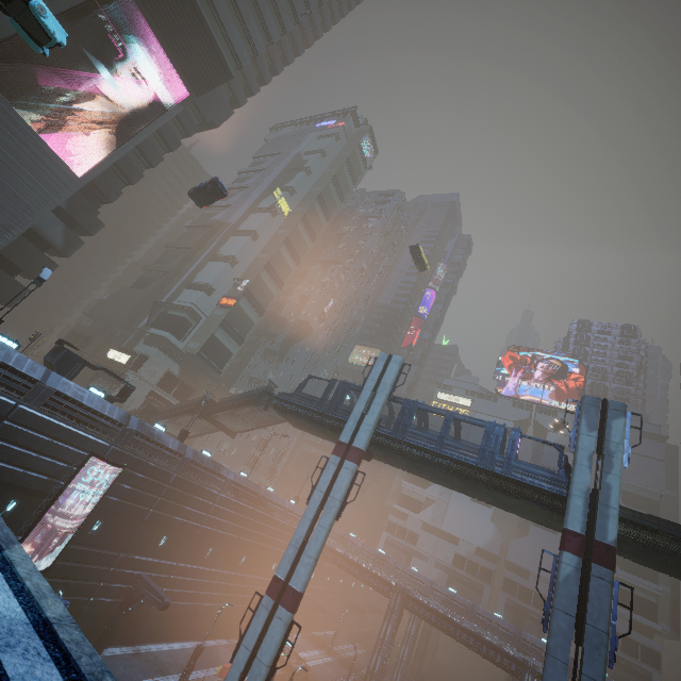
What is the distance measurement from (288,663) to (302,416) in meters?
24.5

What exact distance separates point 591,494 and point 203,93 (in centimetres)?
4571

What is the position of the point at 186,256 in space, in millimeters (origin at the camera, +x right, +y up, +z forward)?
(-25838, 14036, 57219)

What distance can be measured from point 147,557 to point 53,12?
41177mm

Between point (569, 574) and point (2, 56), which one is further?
point (2, 56)

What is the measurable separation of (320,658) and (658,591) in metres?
60.9

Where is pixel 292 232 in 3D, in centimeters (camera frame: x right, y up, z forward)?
(-821, 1832, 5775)

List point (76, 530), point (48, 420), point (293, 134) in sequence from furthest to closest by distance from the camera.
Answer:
point (293, 134) → point (76, 530) → point (48, 420)

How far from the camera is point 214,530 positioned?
31.4m

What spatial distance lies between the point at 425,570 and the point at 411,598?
40.8 meters

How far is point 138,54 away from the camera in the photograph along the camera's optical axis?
143ft

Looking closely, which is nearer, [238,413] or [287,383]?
[238,413]

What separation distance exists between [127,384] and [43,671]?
26618 millimetres

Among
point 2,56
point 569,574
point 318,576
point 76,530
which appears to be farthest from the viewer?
point 318,576

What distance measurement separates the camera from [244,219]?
2292 inches

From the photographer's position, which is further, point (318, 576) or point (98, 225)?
point (318, 576)

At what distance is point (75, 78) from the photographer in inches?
1630

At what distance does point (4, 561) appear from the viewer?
4.04 metres

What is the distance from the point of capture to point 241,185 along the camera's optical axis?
68.3 m

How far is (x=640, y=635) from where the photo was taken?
57.9m

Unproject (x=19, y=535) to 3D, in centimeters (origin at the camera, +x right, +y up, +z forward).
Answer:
(-1824, -1110, 1936)

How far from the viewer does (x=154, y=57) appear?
45.2 meters

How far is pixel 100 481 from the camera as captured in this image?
22312mm
